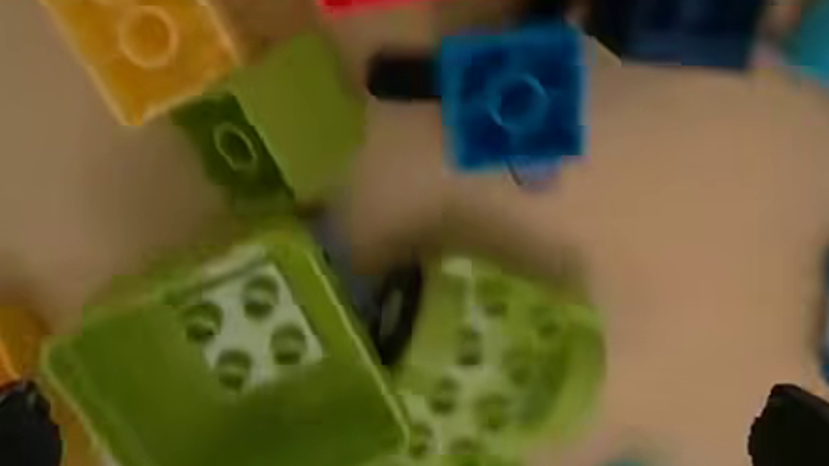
the yellow block at column 124, row 2 side-to-side offset from the jaws: left: 0.063 metres
required TCP move to reach the small green block at column 298, row 118: left: 0.024 metres, up: 0.004 metres and forward: 0.093 metres
Image-frame vertical shift to point the gripper at the yellow block at column 124, row 2: up
